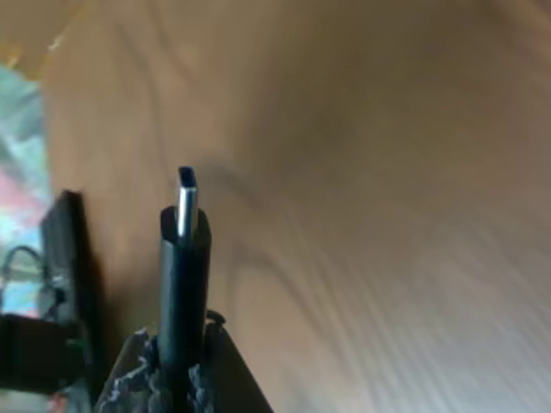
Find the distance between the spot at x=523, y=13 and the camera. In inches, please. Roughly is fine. Its depth is about 12 inches.
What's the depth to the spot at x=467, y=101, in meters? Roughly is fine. The depth is 0.32 meters.
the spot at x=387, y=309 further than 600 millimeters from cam nope
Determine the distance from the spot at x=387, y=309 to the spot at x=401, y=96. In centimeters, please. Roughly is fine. I'd say 12 centimeters.
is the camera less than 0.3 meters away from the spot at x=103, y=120 nope
